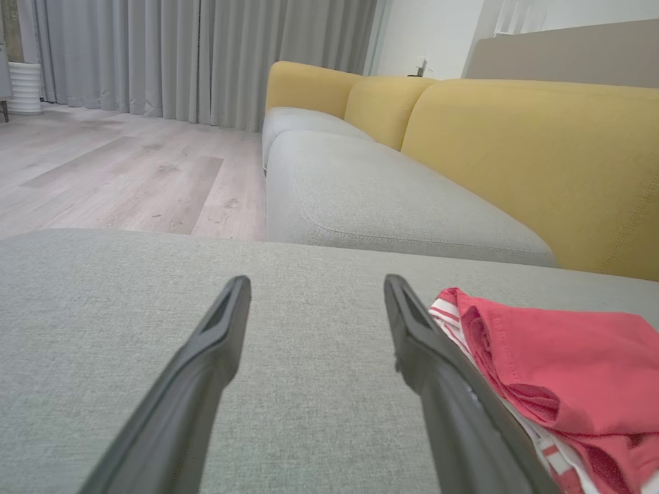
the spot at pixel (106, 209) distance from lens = 48 inches
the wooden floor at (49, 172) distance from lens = 57 inches
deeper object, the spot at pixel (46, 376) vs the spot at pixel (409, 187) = the spot at pixel (409, 187)
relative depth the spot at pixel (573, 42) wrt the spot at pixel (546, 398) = 38 inches
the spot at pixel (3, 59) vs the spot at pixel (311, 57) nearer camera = the spot at pixel (3, 59)
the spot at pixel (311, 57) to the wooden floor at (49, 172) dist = 104 inches
